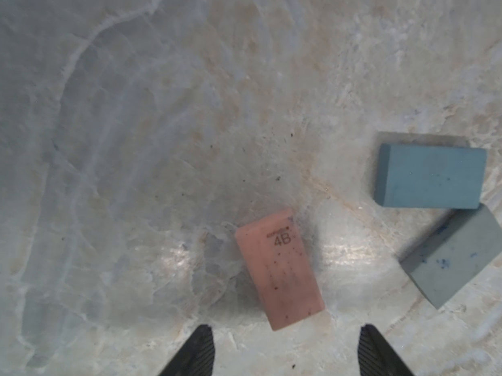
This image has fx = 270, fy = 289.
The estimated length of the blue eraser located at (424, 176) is 5 cm.
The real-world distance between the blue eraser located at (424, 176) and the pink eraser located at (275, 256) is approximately 7 cm.
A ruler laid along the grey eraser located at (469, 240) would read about 4 cm.
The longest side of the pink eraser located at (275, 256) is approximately 5 cm.
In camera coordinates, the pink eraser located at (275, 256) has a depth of 11 cm.
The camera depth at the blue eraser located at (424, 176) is 11 cm.
